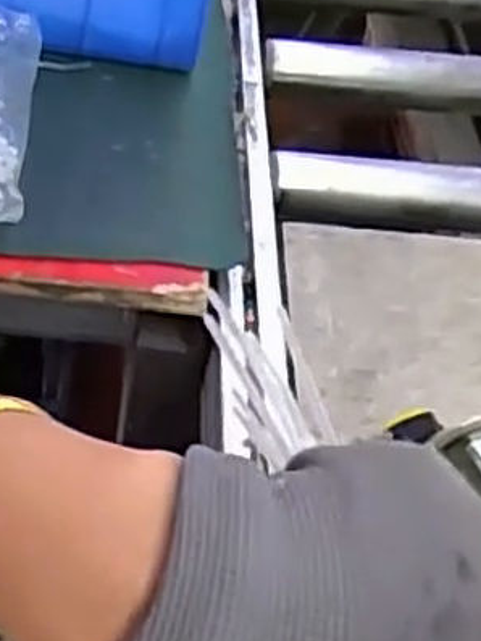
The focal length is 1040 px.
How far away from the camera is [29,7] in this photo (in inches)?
27.41

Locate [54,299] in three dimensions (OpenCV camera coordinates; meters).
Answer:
(-0.109, -0.012, 0.603)

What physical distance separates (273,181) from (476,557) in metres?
0.533

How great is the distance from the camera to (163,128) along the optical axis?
0.696 meters

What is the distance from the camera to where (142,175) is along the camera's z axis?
0.674 m

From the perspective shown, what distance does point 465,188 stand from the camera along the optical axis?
77.6cm

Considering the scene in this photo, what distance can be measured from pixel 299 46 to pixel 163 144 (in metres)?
0.216

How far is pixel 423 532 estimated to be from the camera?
240 millimetres

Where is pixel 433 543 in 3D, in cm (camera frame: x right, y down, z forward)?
(4.1, 4.8, 23.9)

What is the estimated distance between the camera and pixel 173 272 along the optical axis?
616 mm

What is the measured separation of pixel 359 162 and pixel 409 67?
0.148 m

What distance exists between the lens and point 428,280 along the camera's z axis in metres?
0.678

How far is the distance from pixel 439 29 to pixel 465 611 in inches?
32.51

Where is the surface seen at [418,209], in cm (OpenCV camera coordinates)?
(12.8, -8.2, 77.2)

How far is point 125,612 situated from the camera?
0.757 feet

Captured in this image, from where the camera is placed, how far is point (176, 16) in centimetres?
69.7
